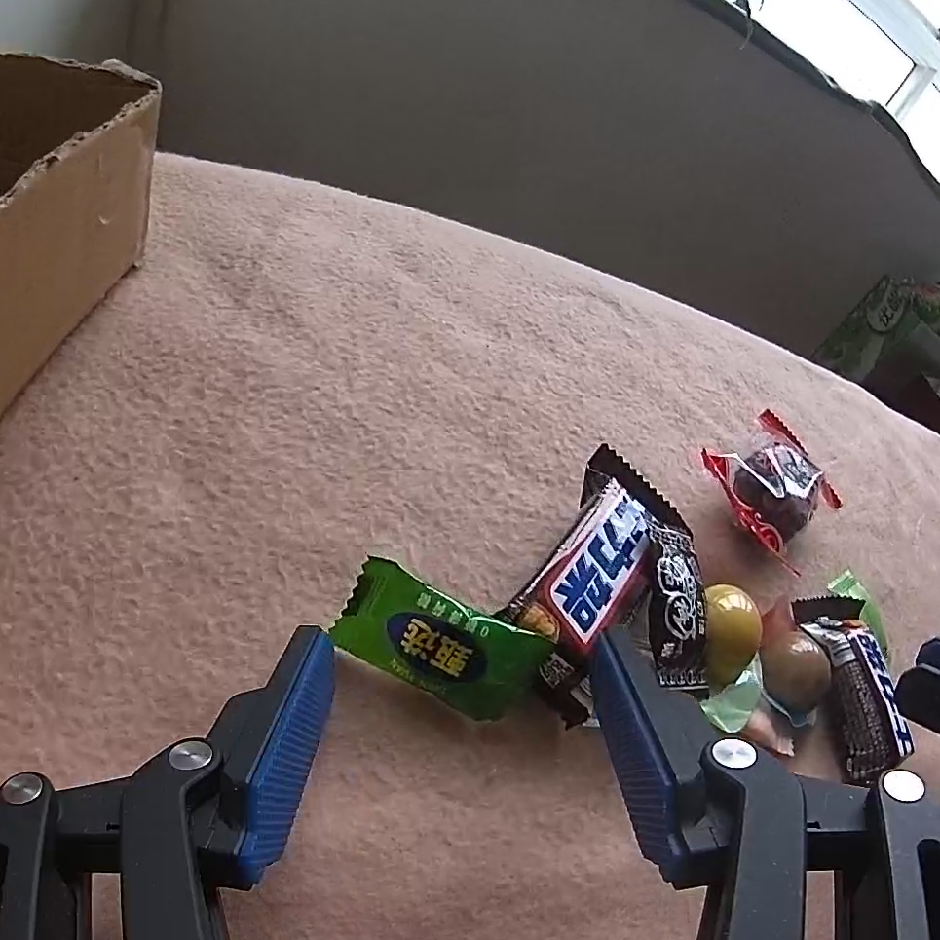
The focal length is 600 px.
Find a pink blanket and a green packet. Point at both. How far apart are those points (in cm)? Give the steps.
Pink blanket: at (320, 380), depth ~ 17.4 cm
Green packet: at (477, 661), depth ~ 12.8 cm
Difference across the image ~ 8.4 cm
Depth difference = 17.4 - 12.8 = 4.6 cm
Distance = sqrt(difference across the image**2 + depth difference**2) = sqrt(8.4**2 + 4.6**2) = 9.6 cm
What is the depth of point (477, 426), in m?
0.19
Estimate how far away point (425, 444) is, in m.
0.17
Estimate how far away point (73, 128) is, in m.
0.14
